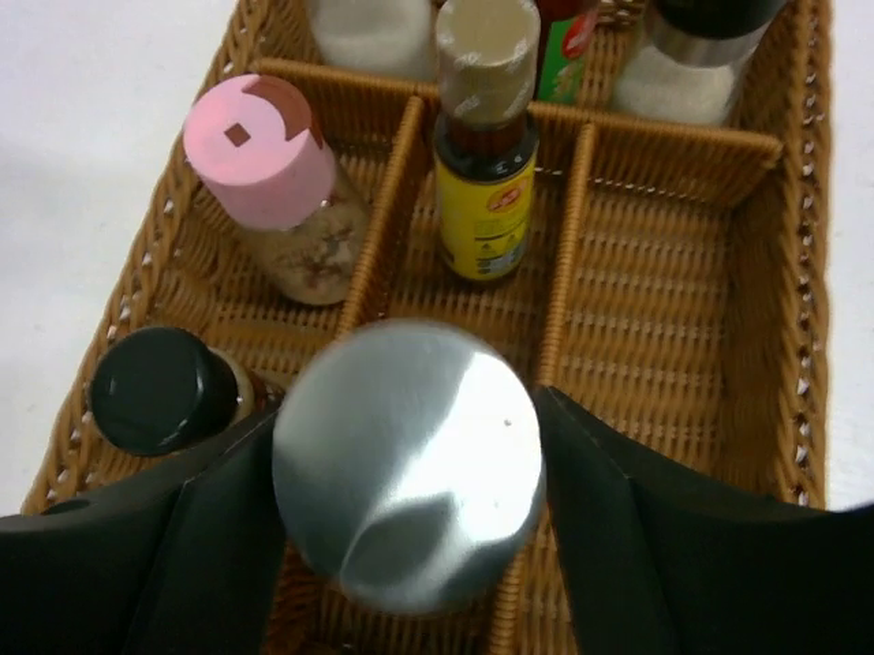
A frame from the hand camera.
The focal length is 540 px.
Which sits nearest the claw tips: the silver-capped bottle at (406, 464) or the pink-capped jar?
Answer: the silver-capped bottle
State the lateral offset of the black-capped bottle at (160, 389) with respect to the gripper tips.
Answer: left by 3.1 in
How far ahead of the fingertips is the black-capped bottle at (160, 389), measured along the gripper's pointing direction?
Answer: 0.4 in
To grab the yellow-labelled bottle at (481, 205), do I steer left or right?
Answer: right
